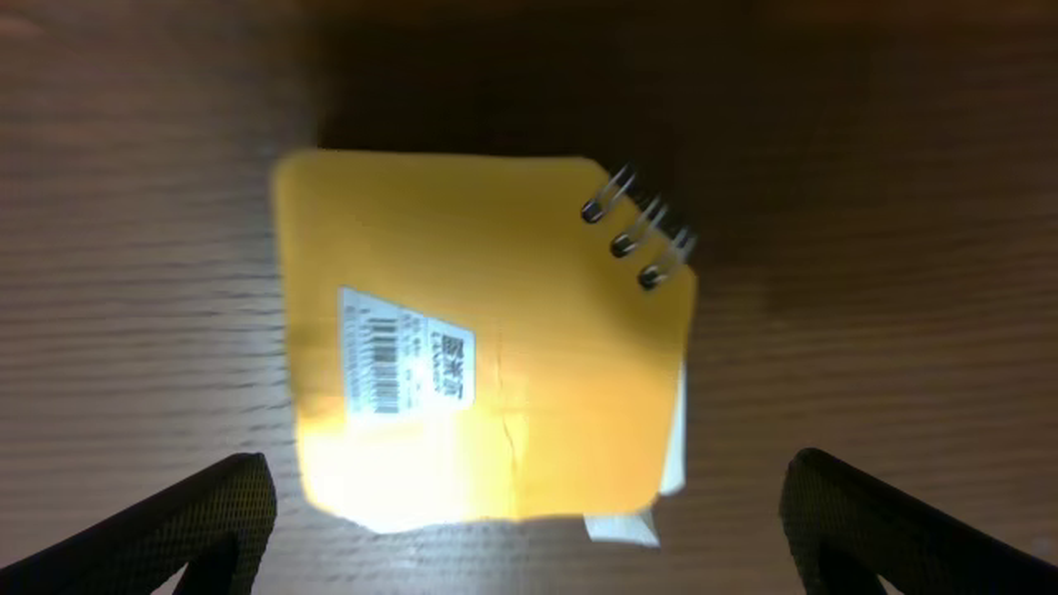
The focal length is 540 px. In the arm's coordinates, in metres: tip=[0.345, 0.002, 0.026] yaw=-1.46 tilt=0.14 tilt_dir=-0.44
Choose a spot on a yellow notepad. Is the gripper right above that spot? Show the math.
Yellow notepad: at (486, 346)
Going straight down, the gripper lands at: (517, 437)
Error right in the picture ≈ -0.006 m
Error up in the picture ≈ 0.021 m
Picture right, in the arm's axes = (cos(yaw), sin(yaw)) = (cos(-1.46), sin(-1.46)) = (0.111, -0.994)
Picture up, in the arm's axes = (-sin(yaw), cos(yaw)) = (0.994, 0.111)
Move = error right * picture right + error up * picture up = -0.006 * (0.111, -0.994) + 0.021 * (0.994, 0.111) = (0.020, 0.008) m
Goal = tip + move = (0.345, 0.002) + (0.020, 0.008) = (0.365, 0.010) m
Length of the move = sqrt(0.020^2 + 0.008^2) = 0.022 m
Lined up (within 0.02 m)? 0.022 >= 0.02, so no
